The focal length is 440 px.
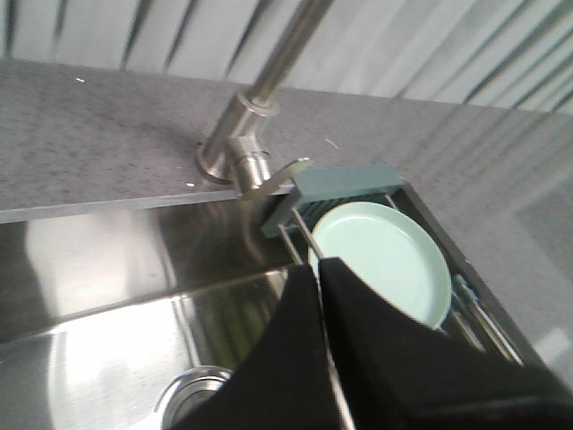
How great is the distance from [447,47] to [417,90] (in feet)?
0.282

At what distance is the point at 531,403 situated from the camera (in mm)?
49

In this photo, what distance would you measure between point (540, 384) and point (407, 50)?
0.683 metres

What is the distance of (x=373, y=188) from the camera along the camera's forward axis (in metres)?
0.552

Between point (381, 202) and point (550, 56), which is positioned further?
point (550, 56)

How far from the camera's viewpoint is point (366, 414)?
0.069 m

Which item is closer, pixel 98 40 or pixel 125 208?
pixel 125 208

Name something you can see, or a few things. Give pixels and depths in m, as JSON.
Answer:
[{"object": "tap", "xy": [259, 116], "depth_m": 0.381}]

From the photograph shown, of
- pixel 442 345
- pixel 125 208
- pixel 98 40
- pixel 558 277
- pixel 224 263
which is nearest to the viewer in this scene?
pixel 442 345

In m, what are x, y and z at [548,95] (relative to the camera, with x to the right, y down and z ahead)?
(0.642, -0.240, 1.061)

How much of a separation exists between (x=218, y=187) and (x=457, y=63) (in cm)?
54.3

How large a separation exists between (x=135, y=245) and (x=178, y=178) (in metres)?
0.075

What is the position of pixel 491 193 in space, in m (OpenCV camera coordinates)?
(0.346, -0.005, 0.725)

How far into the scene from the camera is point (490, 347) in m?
0.524

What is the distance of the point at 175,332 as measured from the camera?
1.674ft

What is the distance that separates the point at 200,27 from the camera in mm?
461

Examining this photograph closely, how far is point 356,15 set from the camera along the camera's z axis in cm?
56.1

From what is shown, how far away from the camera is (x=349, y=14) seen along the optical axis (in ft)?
1.806
